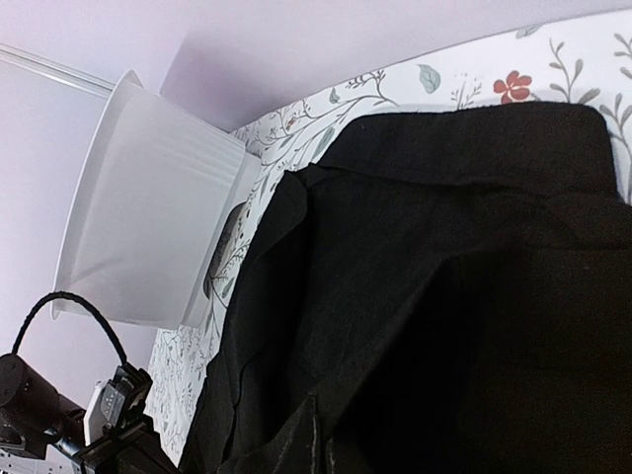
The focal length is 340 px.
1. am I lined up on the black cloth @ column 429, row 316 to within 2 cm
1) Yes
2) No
2)
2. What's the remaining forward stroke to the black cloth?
1.7 cm
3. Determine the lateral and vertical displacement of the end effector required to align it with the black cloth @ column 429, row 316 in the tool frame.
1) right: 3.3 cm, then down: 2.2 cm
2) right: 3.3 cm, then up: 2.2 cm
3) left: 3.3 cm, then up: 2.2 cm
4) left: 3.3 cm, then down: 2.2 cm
2)
